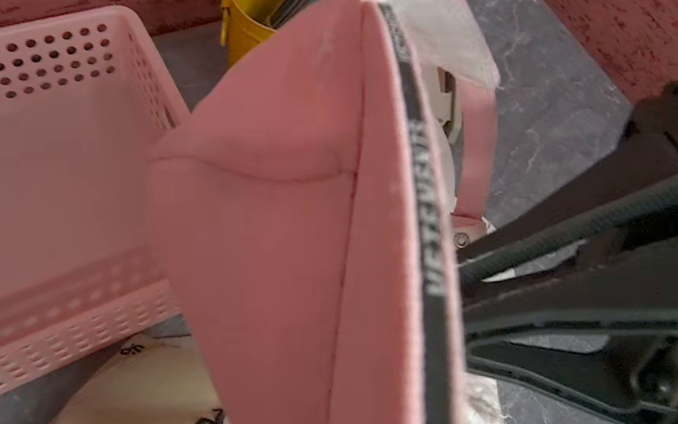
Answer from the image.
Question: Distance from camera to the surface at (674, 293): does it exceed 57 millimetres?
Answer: yes

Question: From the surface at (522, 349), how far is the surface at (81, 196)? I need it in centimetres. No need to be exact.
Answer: approximately 42 centimetres

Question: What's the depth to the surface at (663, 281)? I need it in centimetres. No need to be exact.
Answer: approximately 12 centimetres

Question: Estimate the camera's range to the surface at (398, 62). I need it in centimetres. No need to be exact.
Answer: approximately 9 centimetres

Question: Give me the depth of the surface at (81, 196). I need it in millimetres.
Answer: approximately 461 millimetres

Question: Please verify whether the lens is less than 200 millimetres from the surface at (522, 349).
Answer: yes

